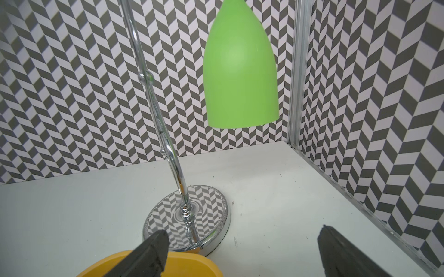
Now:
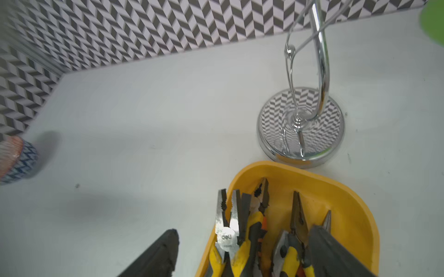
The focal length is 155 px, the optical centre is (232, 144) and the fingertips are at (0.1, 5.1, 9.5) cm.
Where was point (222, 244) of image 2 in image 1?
out of view
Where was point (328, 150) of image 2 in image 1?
[213, 234]
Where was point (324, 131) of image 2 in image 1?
[210, 217]
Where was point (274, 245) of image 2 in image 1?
out of view
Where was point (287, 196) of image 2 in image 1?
out of view
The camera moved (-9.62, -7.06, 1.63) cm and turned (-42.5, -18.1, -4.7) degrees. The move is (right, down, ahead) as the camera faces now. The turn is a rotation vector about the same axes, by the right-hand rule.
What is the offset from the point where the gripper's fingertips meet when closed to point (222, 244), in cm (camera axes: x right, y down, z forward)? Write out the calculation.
Same point in image 1: out of view, so can't triangulate
Estimated depth ≈ 16.0 cm
Right of the camera ≈ -1.1 cm
Down from the camera ≈ 9.7 cm
Offset = (right, down, depth) - fingertips = (-1.1, 9.7, 16.0) - (0.1, 5.1, 9.5) = (-1.2, 4.6, 6.5) cm
Between the fingers? no
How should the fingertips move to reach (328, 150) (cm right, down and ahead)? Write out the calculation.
Same point in image 1: (213, 234)
Lens distortion: small
Corrected for the turn = (213, 234) rotated by (42.5, 18.1, 4.7) degrees = (262, 110)
Shift in x = 262 - 328 = -66 px
Pixels from centre = 262 - 232 = 30 px
Depth = (focal length × move right - pixels from centre × move ahead) / shift = (155 × (-9.62) - 30 × 1.63) / (-66) = (-1491.1 - 48.9) / (-66) = -1540 / (-66) = 23.3 cm
Right of the camera ≈ 14.2 cm
Down from the camera ≈ 0.8 cm
Offset = (right, down, depth) - fingertips = (14.2, 0.8, 23.3) - (0.1, 5.1, 9.5) = (14.1, -4.3, 13.8) cm
Between the fingers? no
